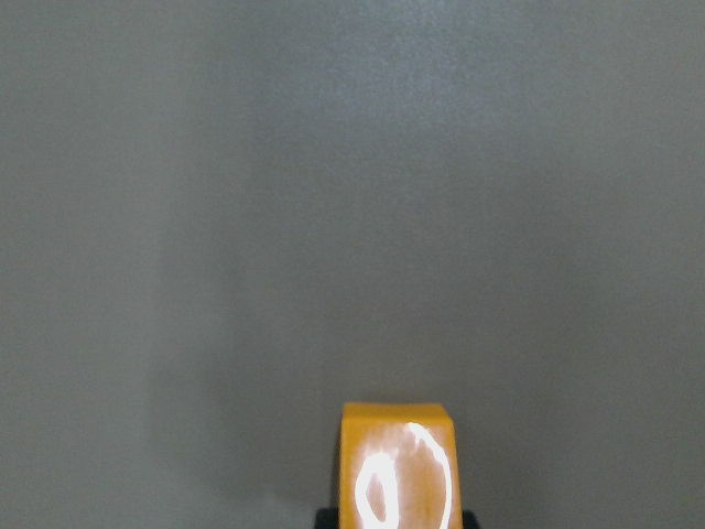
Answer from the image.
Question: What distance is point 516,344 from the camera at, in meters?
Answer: Estimated at 0.170 m.

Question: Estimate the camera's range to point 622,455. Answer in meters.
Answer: 0.168 m.

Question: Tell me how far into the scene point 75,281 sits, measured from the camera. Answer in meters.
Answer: Roughly 0.172 m.

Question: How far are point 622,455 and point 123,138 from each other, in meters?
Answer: That's roughly 0.198 m.

